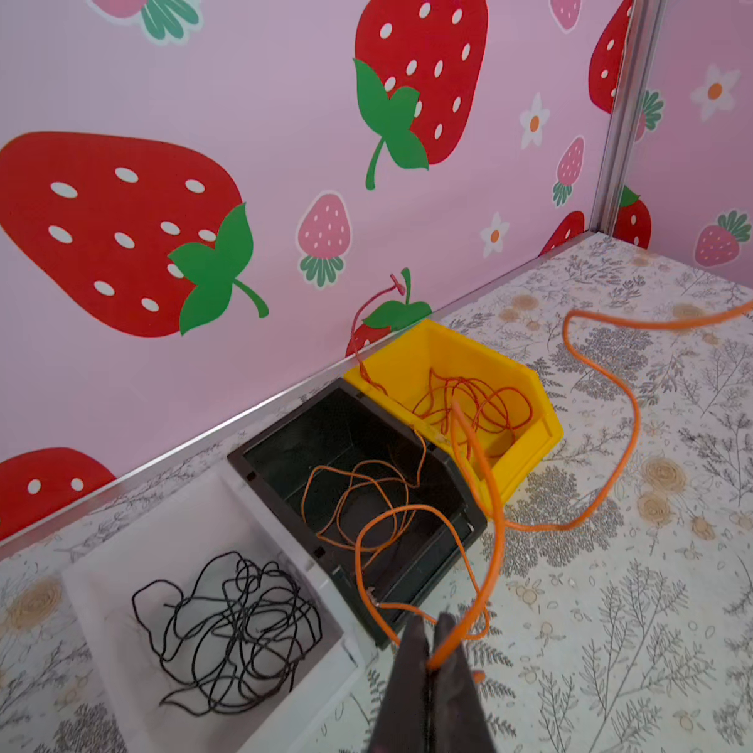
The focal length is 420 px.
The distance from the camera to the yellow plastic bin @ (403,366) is 0.454 m.
